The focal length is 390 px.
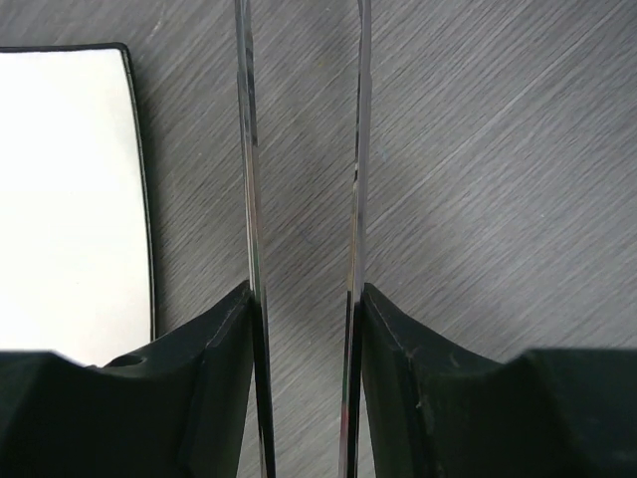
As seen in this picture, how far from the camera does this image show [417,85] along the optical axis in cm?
19.2

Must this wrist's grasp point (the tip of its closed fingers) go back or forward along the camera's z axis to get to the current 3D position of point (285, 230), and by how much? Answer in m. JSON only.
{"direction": "forward", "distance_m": 0.063}

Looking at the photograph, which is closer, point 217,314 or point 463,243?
point 217,314

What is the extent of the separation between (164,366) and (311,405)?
0.18m

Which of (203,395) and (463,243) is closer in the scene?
(203,395)

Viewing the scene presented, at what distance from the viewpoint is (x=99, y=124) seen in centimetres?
19.5

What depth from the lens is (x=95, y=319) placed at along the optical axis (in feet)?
0.71

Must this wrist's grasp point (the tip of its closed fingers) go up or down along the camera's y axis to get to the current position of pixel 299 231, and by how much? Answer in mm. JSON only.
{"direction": "up", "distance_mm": 24}

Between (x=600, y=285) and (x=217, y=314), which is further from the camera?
(x=600, y=285)

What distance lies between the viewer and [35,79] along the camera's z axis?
196mm

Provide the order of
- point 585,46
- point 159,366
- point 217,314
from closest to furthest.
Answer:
point 159,366 → point 217,314 → point 585,46

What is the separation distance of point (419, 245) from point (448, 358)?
0.446 feet

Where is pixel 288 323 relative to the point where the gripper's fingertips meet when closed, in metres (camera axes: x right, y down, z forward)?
(-0.012, 0.027, 0.073)

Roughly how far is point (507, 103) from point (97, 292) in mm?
236

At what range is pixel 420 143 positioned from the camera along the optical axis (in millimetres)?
197

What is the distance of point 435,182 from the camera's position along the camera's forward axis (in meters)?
0.20

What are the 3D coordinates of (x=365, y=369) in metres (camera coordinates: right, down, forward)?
(0.016, 0.039, 0.119)

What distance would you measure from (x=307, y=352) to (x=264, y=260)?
0.06 m

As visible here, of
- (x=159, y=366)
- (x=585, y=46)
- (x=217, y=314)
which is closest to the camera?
(x=159, y=366)

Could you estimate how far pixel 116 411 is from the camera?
0.159ft

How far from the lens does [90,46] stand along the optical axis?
185mm

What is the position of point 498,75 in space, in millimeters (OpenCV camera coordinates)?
(90, -81, 187)

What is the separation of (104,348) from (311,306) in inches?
4.70

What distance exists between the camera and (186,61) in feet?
0.66

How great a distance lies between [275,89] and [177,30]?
0.06 meters

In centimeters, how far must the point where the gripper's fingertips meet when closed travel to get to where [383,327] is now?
5.5

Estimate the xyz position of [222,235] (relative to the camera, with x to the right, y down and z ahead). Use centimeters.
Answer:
(-5.0, -0.4, 21.7)
